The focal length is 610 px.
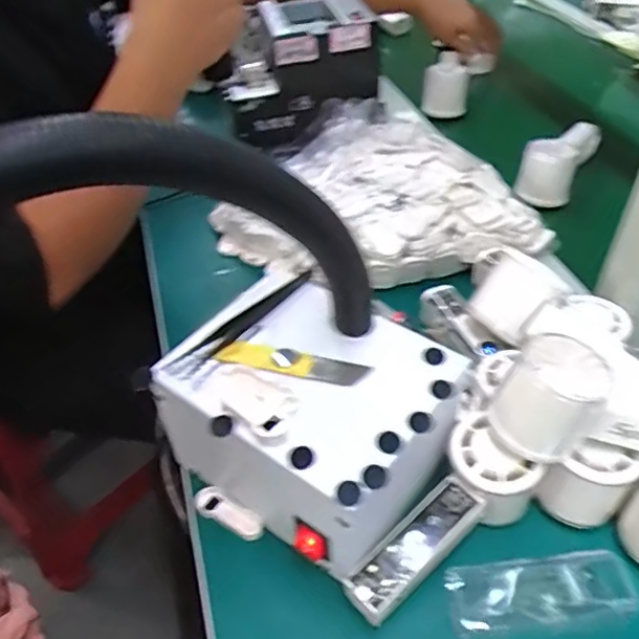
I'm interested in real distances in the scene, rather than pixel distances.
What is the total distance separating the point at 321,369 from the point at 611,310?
0.248m

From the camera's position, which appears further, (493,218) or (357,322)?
(493,218)

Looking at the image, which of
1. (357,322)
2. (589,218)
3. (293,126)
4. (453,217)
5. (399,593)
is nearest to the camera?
(399,593)

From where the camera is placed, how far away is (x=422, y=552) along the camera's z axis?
1.193 ft

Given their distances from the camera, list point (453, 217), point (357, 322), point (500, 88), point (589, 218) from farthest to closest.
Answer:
point (500, 88)
point (589, 218)
point (453, 217)
point (357, 322)

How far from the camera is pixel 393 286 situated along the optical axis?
0.579 m

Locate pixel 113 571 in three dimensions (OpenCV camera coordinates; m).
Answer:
(-0.396, 0.484, 1.164)

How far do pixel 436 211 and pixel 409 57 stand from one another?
0.754 meters

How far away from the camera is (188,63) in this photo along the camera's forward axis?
2.017 feet

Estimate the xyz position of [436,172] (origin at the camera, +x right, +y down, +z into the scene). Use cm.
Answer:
(11.9, -14.9, 61.6)

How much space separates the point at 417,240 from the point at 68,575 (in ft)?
3.336

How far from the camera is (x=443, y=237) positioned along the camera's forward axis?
55.5 centimetres

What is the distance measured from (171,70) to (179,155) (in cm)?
38.0

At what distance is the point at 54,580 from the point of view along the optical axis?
3.831 ft

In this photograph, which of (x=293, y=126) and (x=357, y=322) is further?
(x=293, y=126)

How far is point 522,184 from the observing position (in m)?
0.686

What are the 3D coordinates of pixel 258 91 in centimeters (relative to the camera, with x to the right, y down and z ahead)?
(-8.1, -30.0, 79.9)

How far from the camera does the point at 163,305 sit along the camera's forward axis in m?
0.611

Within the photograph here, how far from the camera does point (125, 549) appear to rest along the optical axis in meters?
1.166

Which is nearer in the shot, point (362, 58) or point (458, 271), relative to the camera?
point (458, 271)

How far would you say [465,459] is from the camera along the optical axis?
381 mm

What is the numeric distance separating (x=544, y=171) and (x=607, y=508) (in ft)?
1.342

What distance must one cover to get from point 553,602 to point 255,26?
0.829 meters
